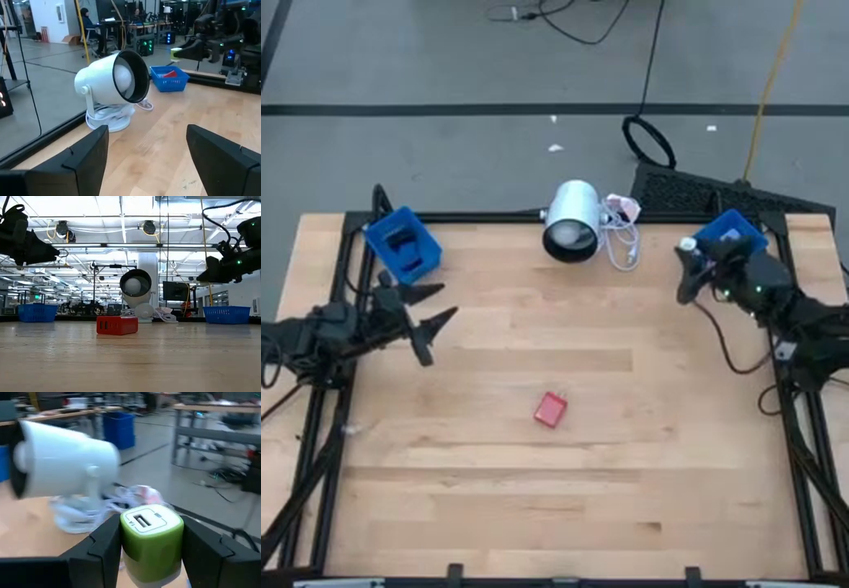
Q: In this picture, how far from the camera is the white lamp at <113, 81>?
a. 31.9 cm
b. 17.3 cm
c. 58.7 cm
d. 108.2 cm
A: a
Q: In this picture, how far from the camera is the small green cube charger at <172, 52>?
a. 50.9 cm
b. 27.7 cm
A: a
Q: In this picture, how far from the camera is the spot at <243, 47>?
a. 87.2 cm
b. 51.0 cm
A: b
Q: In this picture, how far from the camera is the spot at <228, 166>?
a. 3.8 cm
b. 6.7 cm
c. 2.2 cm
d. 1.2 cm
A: b
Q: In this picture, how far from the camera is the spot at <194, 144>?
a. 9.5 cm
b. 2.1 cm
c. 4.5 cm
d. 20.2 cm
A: a
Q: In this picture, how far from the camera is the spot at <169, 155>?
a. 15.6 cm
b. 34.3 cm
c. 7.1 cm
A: b
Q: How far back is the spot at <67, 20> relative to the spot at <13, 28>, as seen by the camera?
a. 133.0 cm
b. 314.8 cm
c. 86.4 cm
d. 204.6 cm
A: b
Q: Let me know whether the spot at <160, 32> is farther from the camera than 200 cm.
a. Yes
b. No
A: a
